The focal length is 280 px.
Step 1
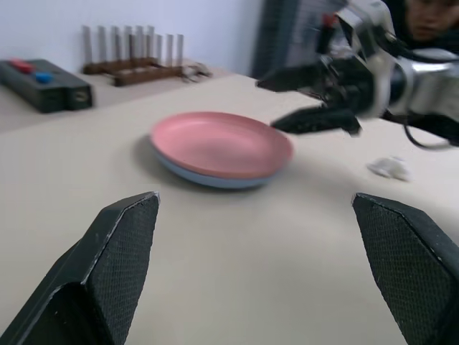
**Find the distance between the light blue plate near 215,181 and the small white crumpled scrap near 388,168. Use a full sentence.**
As the crow flies, the light blue plate near 215,181 to the small white crumpled scrap near 388,168 is 11.9 in.

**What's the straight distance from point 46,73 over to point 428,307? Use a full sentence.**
Between point 46,73 and point 428,307, the distance is 22.8 in.

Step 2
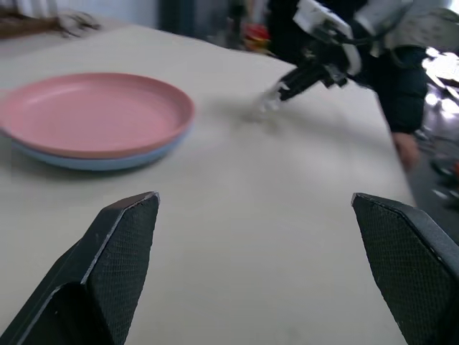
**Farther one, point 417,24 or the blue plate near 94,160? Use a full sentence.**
Ranking point 417,24 and the blue plate near 94,160 by depth, the farther comes out as point 417,24.

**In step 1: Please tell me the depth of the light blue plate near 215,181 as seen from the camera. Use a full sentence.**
The camera sees the light blue plate near 215,181 at a depth of 12.1 in.

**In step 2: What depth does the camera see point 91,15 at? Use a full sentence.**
The depth of point 91,15 is 28.3 in.

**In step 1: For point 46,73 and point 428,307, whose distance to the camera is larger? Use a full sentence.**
Out of point 46,73 and point 428,307, the one further from the camera is point 46,73.

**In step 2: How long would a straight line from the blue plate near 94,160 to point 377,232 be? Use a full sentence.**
The blue plate near 94,160 and point 377,232 sit about 8.8 in from each other.

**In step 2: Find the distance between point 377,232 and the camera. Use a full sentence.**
As far as I can tell, point 377,232 is 3.4 in from the camera.

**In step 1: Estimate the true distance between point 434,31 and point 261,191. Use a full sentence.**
The Euclidean distance from point 434,31 to point 261,191 measures 32.4 in.

